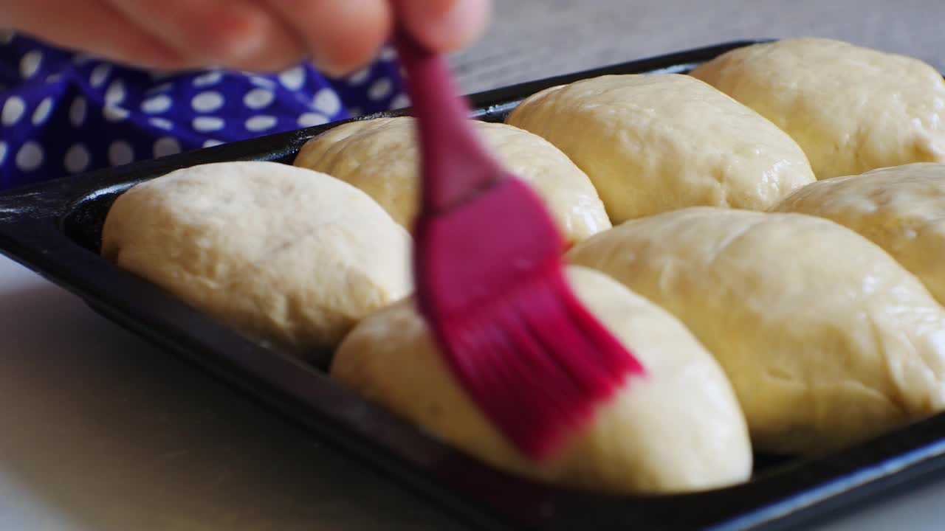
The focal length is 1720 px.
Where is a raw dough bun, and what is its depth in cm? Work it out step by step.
Pixel: (624, 429)
Edge pixels: (334, 361), (746, 429)
Size in the image = √((746 − 334)² + (429 − 361)²) = 418 px
Actual size ≈ 10.4 cm
Distance = focal length × actual size ÷ size in the image = 1720 × 10.4 ÷ 418 = 42.8 cm
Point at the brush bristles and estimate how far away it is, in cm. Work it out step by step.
Pixel: (536, 361)
Edge pixels: (438, 316), (602, 400)
Size in the image = √((602 − 438)² + (400 − 316)²) = 184 px
Actual size ≈ 4.3 cm
Distance = focal length × actual size ÷ size in the image = 1720 × 4.3 ÷ 184 = 40.2 cm
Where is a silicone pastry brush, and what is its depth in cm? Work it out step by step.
Pixel: (498, 278)
Edge pixels: (400, 32), (562, 440)
Size in the image = √((562 − 400)² + (440 − 32)²) = 439 px
Actual size ≈ 10.2 cm
Distance = focal length × actual size ÷ size in the image = 1720 × 10.2 ÷ 439 = 40.0 cm
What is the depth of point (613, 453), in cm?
41.0
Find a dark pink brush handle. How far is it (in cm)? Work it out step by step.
Pixel: (443, 130)
Edge pixels: (401, 29), (464, 198)
Size in the image = √((464 − 401)² + (198 − 29)²) = 180 px
Actual size ≈ 4.0 cm
Distance = focal length × actual size ÷ size in the image = 1720 × 4.0 ÷ 180 = 38.2 cm
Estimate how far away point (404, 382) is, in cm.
44.2
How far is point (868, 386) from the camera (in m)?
0.47
